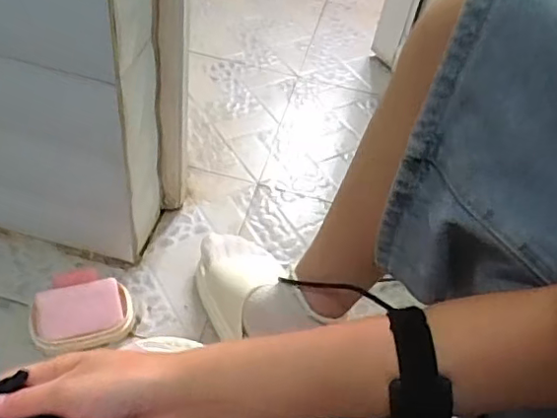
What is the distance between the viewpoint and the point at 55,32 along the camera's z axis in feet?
1.78

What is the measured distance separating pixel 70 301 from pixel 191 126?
0.41 meters

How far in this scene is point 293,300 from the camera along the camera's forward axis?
594 mm

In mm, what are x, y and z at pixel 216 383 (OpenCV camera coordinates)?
(-36, 102, 336)

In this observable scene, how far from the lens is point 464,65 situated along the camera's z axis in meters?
0.38

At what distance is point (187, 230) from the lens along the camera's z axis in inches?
32.93

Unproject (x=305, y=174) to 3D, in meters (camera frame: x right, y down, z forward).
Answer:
(0.044, -0.058, 0.966)

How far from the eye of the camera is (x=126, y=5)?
22.42 inches

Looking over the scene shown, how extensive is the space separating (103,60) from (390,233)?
31.5 centimetres

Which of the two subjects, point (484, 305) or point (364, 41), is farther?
point (364, 41)

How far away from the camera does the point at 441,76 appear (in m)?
0.39

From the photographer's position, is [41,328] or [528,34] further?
[41,328]

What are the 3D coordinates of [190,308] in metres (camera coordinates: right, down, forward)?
(-0.115, 0.129, 0.751)

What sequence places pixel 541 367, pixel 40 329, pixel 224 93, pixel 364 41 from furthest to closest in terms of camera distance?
pixel 364 41 → pixel 224 93 → pixel 40 329 → pixel 541 367

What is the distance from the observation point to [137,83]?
2.150 ft

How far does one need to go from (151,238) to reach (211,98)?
0.35 m

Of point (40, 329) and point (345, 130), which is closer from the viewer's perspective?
point (40, 329)

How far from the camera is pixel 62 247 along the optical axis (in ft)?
2.58

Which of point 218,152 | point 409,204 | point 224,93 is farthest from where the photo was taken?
point 224,93

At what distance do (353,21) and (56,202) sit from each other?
0.89 m

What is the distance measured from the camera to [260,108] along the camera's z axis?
1.09m

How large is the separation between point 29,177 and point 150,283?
0.20 meters

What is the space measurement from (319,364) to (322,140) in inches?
28.97
